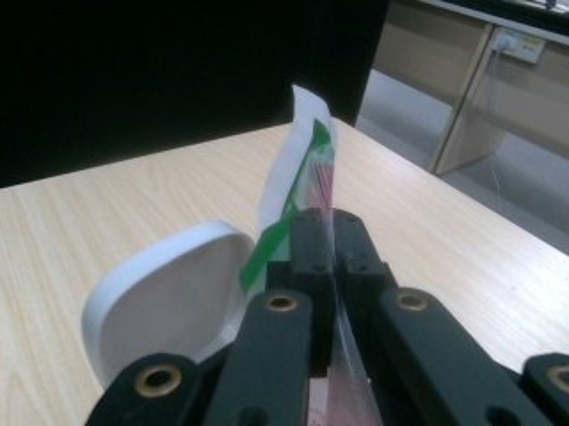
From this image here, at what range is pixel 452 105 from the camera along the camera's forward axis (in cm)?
158.8

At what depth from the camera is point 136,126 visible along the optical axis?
63.9 centimetres

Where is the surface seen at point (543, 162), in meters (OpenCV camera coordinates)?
(1.358, -0.266, 2.011)

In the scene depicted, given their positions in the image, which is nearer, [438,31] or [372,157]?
[372,157]

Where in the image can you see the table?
[43, 240]

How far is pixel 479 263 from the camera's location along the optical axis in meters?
0.414

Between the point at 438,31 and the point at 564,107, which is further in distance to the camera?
the point at 438,31

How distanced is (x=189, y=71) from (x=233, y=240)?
573 mm

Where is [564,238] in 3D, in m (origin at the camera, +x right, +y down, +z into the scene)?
(1.119, 0.103, 1.529)

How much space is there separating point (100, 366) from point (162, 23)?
1.892 feet

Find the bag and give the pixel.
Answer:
[301, 169]

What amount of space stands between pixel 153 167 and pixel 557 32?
1.345 metres

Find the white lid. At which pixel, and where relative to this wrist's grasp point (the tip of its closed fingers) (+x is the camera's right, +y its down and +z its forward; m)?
(168, 293), offset (-0.051, 0.023, 0.028)

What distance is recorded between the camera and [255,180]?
1.589 ft

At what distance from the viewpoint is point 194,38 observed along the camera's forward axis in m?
0.623

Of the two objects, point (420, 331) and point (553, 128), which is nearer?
point (420, 331)

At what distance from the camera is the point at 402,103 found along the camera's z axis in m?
2.366

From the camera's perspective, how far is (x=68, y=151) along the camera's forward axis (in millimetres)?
590

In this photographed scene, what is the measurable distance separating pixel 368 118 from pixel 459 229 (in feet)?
6.118

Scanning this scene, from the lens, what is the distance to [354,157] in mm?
560
